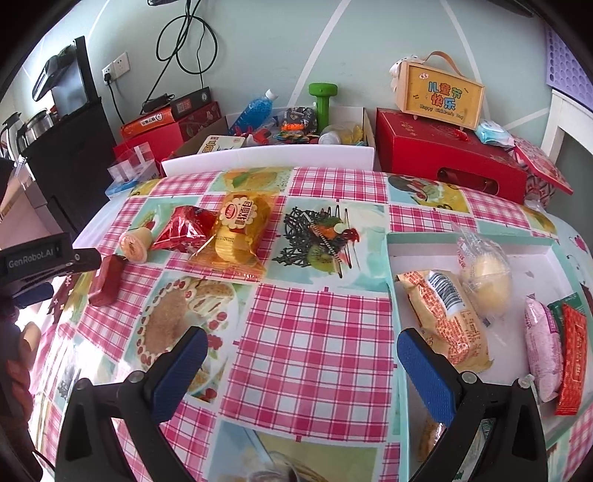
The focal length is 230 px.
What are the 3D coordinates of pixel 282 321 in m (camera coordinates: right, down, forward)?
(-0.015, 0.050, 0.188)

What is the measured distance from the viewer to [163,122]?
41.8cm

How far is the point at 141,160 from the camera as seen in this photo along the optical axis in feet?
1.58

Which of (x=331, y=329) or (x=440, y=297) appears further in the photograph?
(x=331, y=329)

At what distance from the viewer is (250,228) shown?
0.20m

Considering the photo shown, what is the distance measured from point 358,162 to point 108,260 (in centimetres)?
38.1

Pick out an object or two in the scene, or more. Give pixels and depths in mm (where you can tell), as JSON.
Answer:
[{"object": "orange wrapped bun", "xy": [445, 319], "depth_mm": 135}, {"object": "shallow teal-rimmed tray", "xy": [525, 270]}, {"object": "pink packet", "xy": [541, 349]}, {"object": "pale round bun", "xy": [486, 282], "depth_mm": 143}, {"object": "red-and-green packet", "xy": [571, 352]}]

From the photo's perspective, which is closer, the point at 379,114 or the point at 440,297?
the point at 440,297

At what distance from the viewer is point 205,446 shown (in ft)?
0.39

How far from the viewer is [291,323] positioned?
18.5cm

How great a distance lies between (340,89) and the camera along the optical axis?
1.533ft

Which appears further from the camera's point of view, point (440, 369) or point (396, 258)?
point (396, 258)

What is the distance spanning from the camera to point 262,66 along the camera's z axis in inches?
17.38

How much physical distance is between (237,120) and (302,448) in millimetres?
662

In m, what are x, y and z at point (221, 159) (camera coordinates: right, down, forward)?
(-0.137, -0.178, 0.352)

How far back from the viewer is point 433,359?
0.244 feet

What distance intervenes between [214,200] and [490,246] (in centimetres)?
33.0

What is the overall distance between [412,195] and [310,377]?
244 millimetres
